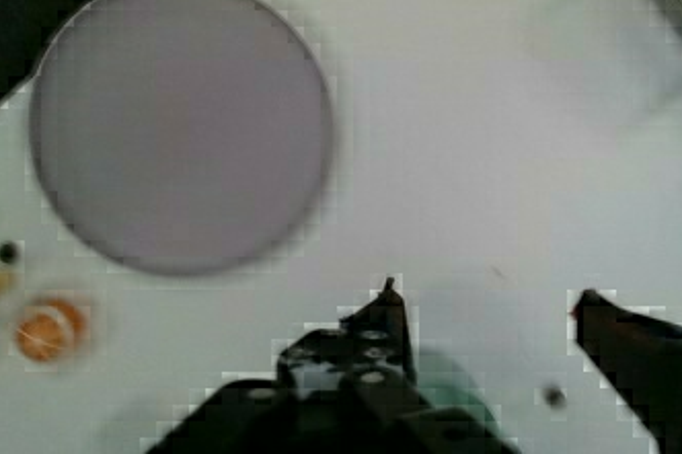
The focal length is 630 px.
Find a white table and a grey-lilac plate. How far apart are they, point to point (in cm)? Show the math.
White table: at (500, 146), depth ≈ 54.0 cm
Grey-lilac plate: at (181, 122), depth ≈ 52.3 cm
Gap across the image ≈ 26.7 cm
Depth gap = 54.0 - 52.3 = 1.7 cm
Total distance = sqrt(gap across the image^2 + depth gap^2) = sqrt(26.7^2 + 1.7^2) = 26.8 cm
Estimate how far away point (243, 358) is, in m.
0.538
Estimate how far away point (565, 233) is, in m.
0.537
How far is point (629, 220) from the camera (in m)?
0.537
